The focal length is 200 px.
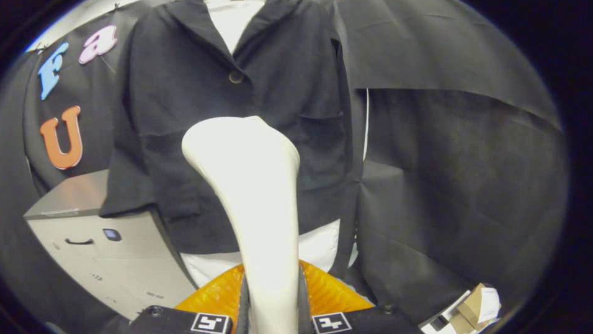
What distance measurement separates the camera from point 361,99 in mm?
925

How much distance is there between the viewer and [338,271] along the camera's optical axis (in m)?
1.22

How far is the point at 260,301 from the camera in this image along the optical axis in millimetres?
93

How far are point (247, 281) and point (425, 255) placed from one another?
3.272 ft

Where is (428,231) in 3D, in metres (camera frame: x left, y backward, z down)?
(-0.626, -0.724, 0.320)

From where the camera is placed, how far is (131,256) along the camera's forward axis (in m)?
0.28

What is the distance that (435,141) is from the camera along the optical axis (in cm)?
63.3

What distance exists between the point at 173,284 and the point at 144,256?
127mm

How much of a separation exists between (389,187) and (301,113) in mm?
757

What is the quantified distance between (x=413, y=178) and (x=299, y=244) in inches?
27.17

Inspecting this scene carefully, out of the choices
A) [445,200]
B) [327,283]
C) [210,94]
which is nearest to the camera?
[327,283]

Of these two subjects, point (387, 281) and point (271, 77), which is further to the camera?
point (387, 281)

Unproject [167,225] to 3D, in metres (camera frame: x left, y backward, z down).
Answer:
(0.211, -0.266, 0.107)

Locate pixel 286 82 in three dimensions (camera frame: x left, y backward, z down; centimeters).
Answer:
(1.3, -31.4, -16.7)

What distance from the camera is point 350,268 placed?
117.8cm

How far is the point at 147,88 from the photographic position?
223 mm

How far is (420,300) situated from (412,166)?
821 mm

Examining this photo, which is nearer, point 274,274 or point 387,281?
point 274,274

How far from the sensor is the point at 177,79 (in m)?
0.24

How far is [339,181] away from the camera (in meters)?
0.38

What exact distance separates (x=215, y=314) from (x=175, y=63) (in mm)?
352

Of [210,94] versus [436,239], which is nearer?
[210,94]

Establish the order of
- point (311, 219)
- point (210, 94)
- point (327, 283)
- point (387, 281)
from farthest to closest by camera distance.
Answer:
point (387, 281)
point (311, 219)
point (210, 94)
point (327, 283)
